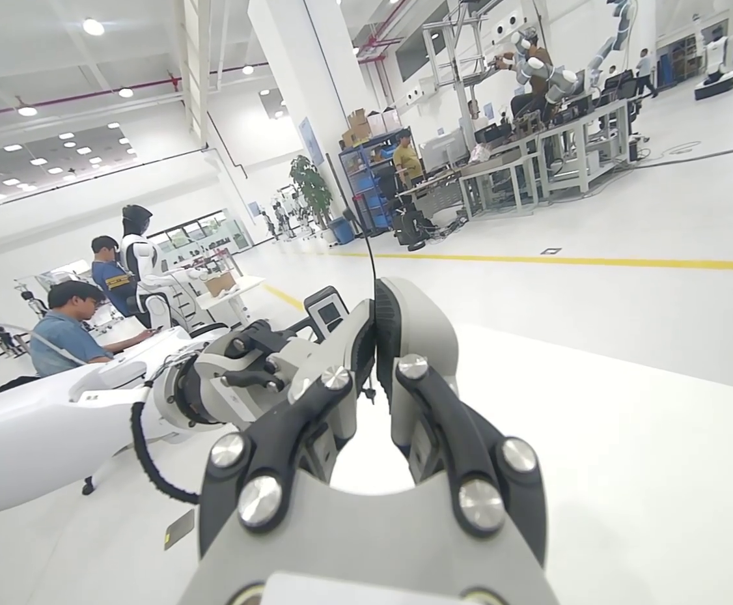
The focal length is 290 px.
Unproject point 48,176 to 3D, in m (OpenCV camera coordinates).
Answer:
(-5.554, -2.203, 5.175)

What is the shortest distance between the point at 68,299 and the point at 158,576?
1538 millimetres

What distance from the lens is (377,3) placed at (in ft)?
16.728

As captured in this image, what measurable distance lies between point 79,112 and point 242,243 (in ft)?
10.624

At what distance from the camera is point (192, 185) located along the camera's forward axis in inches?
230.76

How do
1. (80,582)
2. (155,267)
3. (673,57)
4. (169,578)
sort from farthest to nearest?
(673,57)
(155,267)
(80,582)
(169,578)

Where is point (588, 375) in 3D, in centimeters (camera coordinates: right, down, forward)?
(34.9, 11.4, 44.9)

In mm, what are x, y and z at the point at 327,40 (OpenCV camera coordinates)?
(-558, -3767, 4116)

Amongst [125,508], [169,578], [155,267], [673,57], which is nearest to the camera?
[169,578]

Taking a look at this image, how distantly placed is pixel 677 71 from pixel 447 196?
13.039 feet

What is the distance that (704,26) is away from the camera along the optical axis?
11.906 ft

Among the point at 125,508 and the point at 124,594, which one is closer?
the point at 124,594

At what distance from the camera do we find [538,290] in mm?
1917

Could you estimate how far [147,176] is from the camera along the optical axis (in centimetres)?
557.5

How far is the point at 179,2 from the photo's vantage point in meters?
3.915

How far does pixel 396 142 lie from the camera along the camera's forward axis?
4.564 meters

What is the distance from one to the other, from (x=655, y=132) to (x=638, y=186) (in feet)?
6.378

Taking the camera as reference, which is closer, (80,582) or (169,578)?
(169,578)

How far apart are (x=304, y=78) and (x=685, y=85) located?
5.737m

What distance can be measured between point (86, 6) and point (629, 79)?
21.882ft

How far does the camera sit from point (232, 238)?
6237 mm

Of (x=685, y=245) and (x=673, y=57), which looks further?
(x=673, y=57)

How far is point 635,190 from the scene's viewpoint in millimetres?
2758
